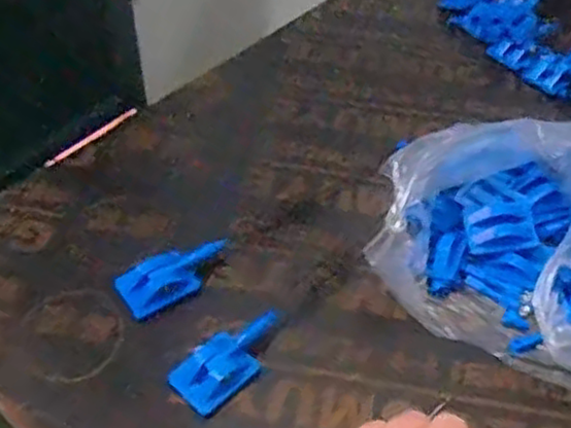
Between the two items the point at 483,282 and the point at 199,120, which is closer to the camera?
the point at 483,282

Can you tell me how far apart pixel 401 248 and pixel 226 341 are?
4.98 inches

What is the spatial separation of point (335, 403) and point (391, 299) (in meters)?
0.077

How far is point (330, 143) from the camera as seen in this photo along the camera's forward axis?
559mm

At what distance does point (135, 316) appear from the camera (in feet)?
1.470

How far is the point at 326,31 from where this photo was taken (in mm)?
661

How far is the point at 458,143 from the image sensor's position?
44.8cm

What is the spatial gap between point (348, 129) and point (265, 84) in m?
0.083

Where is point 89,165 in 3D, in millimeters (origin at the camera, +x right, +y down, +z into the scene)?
(-140, -35, 519)

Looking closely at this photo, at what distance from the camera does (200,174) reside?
1.699 feet

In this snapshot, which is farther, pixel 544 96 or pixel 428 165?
pixel 544 96

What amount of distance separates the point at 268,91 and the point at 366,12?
159 millimetres

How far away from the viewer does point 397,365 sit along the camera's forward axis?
427 mm

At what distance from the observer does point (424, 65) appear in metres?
0.633

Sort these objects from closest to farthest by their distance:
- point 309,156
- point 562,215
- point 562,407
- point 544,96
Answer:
point 562,407, point 562,215, point 309,156, point 544,96

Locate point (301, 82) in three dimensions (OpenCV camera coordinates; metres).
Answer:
(0.013, -0.110, 0.606)

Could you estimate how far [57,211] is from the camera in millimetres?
498

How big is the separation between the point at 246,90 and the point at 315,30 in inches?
4.46

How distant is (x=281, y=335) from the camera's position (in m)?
0.434

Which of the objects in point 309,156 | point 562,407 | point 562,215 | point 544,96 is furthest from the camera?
point 544,96

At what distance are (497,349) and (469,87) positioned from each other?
10.35 inches

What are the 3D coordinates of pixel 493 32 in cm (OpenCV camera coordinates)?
(18.7, -16.4, 64.4)

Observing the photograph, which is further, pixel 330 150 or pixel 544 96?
pixel 544 96
